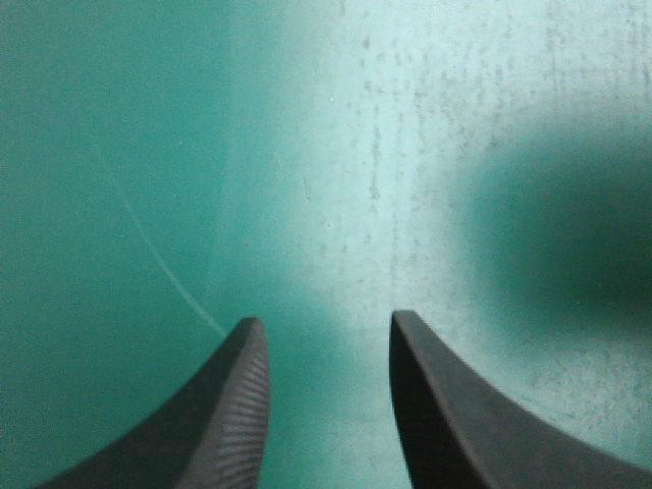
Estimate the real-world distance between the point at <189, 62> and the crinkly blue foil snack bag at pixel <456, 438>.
The camera can't see the crinkly blue foil snack bag from here.
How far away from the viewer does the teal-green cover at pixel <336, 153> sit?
23.4 cm
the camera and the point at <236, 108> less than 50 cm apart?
yes
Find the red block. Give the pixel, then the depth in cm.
I don't see the red block anywhere in the frame.
